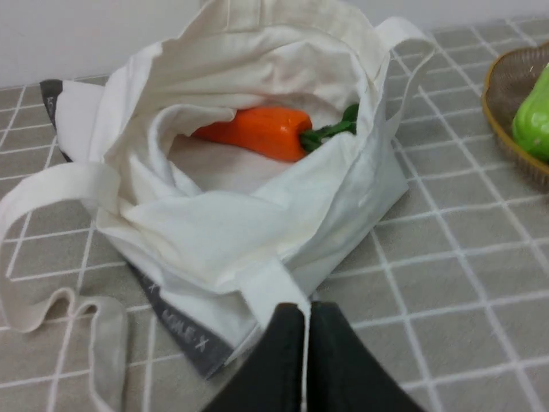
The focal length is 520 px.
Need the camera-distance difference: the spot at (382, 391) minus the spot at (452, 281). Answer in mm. -234mm
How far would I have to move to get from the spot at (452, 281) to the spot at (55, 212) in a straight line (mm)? 289mm
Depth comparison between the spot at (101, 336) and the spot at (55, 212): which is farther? the spot at (55, 212)
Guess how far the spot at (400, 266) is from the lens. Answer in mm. 323mm
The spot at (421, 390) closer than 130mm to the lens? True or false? false
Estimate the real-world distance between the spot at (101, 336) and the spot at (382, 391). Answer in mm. 252mm
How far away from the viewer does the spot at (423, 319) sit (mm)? 293mm
